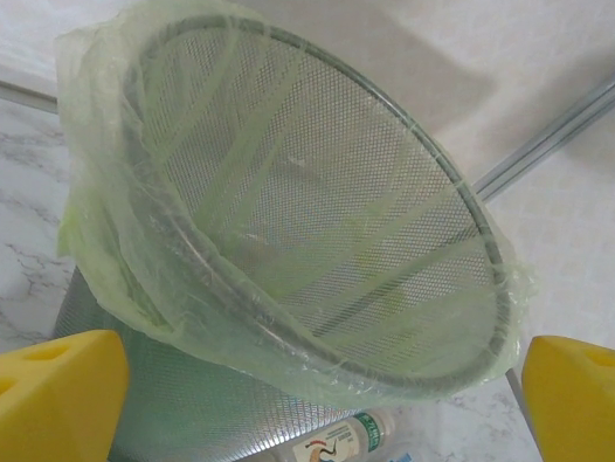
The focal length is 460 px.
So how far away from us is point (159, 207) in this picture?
16.7 cm
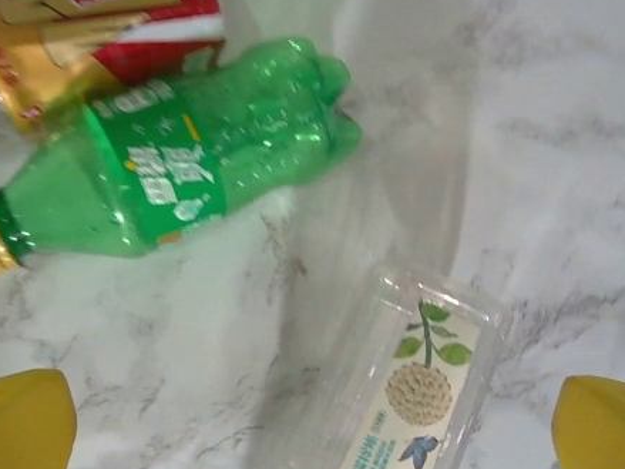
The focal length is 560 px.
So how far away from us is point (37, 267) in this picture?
22.9 cm
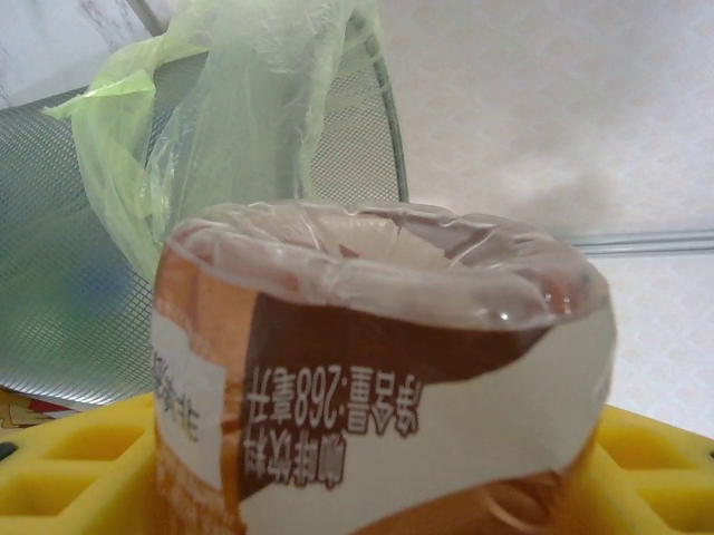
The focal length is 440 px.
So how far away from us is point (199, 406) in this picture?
5.6 cm
